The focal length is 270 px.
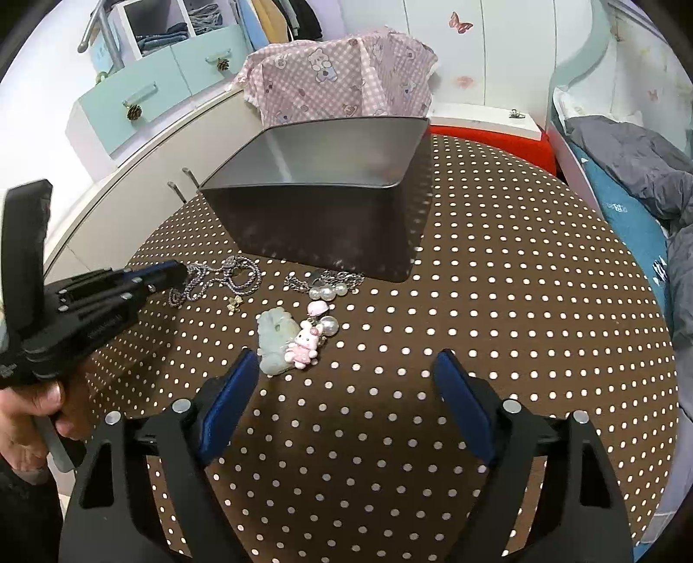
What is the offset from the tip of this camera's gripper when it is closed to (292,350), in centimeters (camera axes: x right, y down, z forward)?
(-2.8, -0.1, 0.6)

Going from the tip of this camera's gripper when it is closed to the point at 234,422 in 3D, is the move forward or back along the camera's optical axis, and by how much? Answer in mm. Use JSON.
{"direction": "back", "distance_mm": 51}

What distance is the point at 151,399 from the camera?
0.14m

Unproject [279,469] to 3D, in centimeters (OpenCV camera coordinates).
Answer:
(-3.3, 9.4, 10.8)

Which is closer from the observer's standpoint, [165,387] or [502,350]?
[502,350]

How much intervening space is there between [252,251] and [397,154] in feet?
0.43

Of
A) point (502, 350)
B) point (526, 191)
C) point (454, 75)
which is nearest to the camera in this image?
point (502, 350)

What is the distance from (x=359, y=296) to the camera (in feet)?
0.53

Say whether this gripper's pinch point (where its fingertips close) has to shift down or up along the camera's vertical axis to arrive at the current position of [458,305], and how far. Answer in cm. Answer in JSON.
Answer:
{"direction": "up", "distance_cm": 2.3}

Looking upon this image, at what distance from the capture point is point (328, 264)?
0.17 metres

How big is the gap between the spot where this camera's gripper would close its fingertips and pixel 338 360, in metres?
0.01

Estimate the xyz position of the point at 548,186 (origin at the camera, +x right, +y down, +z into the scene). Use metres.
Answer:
(0.187, -0.088, 0.181)

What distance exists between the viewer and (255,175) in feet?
0.48

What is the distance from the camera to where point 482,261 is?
0.15 m

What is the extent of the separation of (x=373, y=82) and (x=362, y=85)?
0.04 m

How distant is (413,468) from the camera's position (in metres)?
0.10

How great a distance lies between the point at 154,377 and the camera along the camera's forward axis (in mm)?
154

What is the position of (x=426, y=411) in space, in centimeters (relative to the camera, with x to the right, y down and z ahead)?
(3.9, 6.1, 11.3)

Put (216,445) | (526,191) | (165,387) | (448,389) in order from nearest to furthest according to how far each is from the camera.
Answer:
(216,445) < (448,389) < (165,387) < (526,191)

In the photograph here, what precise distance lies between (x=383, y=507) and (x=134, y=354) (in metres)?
0.22

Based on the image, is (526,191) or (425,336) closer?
(425,336)

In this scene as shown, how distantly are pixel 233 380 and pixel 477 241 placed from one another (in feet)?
0.54

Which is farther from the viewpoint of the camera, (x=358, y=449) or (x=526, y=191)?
(x=526, y=191)

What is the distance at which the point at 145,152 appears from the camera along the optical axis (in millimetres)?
524

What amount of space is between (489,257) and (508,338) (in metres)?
0.06

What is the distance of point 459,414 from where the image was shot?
0.08m

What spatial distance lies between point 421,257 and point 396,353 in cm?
6.7
